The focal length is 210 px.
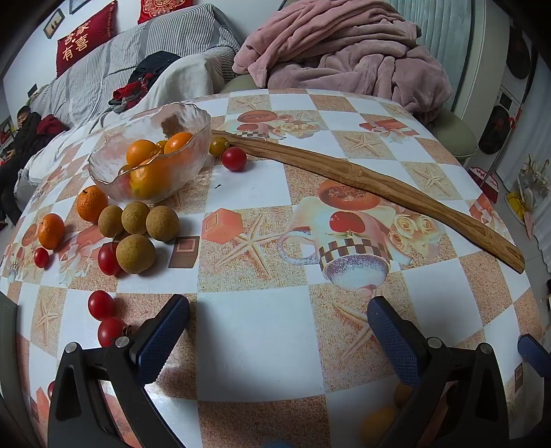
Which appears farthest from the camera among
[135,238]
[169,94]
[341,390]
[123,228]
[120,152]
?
[169,94]

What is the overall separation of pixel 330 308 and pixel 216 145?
0.172 m

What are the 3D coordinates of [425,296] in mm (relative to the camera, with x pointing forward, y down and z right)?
(112, 40, 98)

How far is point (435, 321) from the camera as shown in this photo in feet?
0.332

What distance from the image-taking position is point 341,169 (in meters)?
0.172

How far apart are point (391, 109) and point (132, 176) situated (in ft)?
1.300

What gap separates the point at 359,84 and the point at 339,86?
4.8 centimetres

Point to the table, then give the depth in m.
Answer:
[262, 331], 0.104 m

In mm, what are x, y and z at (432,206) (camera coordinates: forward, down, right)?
(147, -25, 134)

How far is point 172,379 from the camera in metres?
0.085

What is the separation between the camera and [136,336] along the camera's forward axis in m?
0.066

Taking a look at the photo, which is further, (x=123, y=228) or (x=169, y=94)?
(x=169, y=94)

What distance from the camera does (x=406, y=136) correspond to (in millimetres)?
237

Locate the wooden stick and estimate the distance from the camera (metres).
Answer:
[362, 183], 0.163 metres

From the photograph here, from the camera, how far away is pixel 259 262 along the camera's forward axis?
0.425ft

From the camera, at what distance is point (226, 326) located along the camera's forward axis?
106mm

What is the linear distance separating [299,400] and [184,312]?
7.6cm

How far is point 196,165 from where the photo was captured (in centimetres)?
15.4

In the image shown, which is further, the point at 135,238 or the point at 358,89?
the point at 358,89
